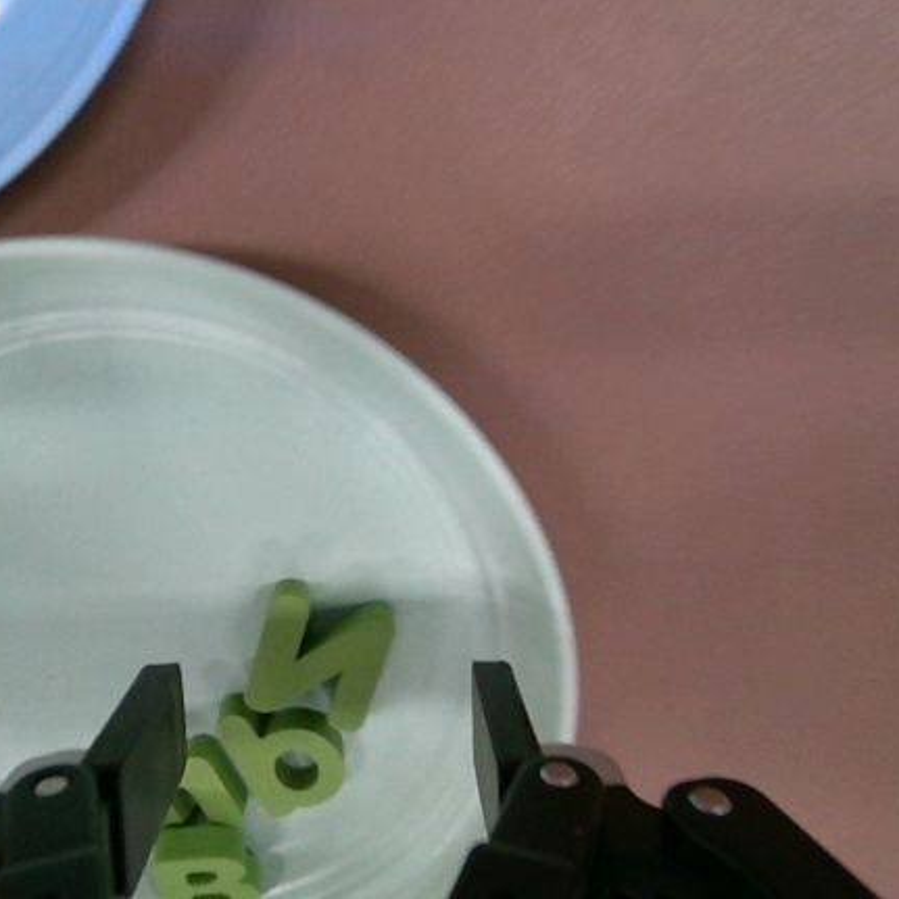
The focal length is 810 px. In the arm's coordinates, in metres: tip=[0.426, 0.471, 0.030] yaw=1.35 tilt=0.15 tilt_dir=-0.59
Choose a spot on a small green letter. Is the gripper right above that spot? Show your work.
Small green letter: at (201, 862)
Where the gripper would land: (336, 642)
Offset right in the image ≈ -0.034 m
Offset up in the image ≈ -0.056 m
Image right, in the arm's axes = (cos(yaw), sin(yaw)) = (cos(1.35), sin(1.35)) = (0.219, 0.976)
Image up, in the arm's axes = (-sin(yaw), cos(yaw)) = (-0.976, 0.219)
Move = offset right × image right + offset up × image up = -0.034 × (0.219, 0.976) + (-0.056) × (-0.976, 0.219) = (0.047, -0.045) m
Goal = tip + move = (0.426, 0.471) + (0.047, -0.045) = (0.473, 0.426) m
Distance to move = √(0.047² + (-0.045)²) = 0.065 m
Lined up (within 0.02 m)? 0.065 ≥ 0.02, so no
